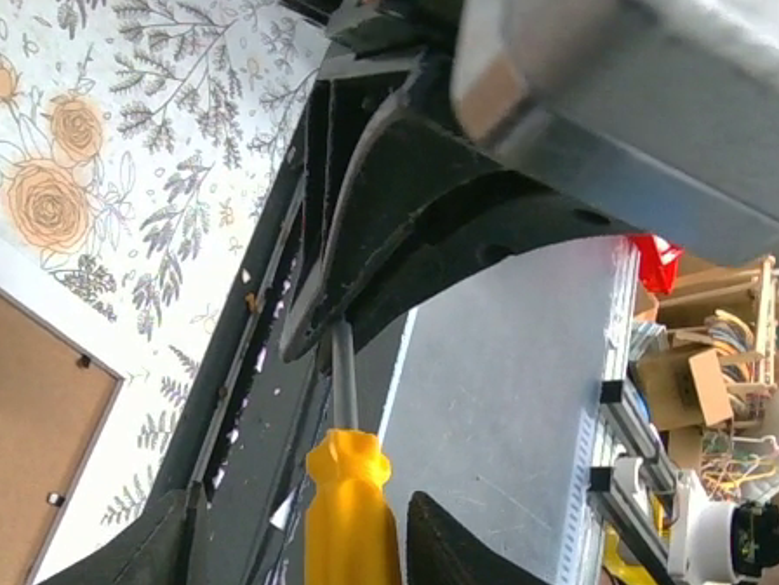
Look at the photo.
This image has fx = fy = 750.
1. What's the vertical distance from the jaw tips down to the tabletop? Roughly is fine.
8 in
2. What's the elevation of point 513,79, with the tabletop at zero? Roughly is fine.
11 in
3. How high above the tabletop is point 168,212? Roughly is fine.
0 in
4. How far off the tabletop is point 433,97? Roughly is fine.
9 in
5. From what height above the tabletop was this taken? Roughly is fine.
12 in
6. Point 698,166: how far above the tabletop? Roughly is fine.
11 in
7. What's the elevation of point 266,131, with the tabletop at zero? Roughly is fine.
0 in
